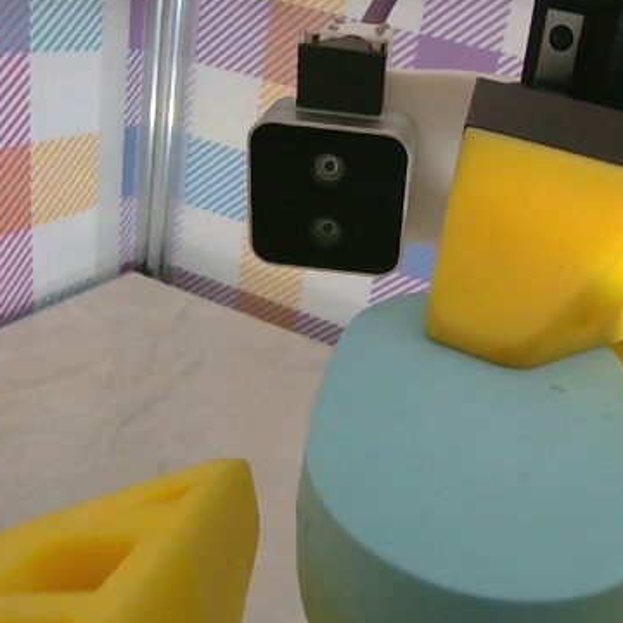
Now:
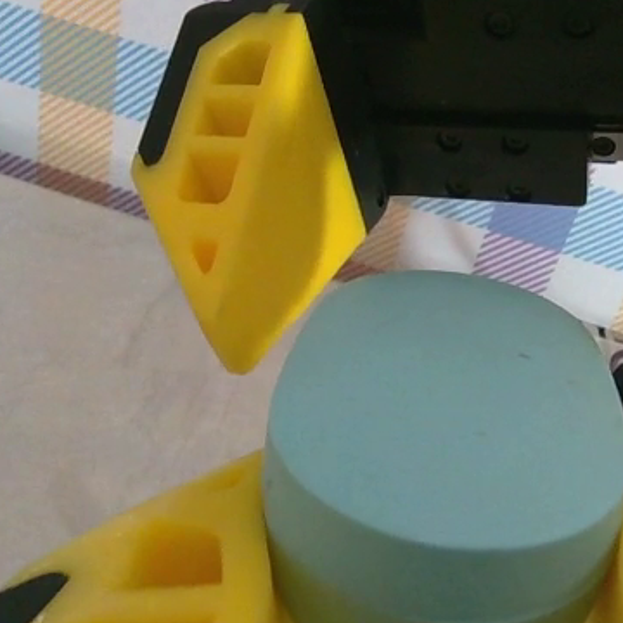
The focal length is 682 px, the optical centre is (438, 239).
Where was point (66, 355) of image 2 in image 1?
[265, 484]
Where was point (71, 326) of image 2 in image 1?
[269, 453]
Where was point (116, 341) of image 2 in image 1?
hidden
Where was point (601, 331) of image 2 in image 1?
out of view
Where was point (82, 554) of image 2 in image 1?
on the gripper
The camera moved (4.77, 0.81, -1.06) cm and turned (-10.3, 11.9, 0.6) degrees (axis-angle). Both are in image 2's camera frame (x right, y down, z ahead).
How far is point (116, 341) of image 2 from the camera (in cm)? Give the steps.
In image 1: hidden, so can't triangulate
Depth by eye ~ 55.6 cm
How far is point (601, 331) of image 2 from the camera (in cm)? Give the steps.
In image 1: out of view, so can't triangulate
Depth by eye ~ 79.0 cm
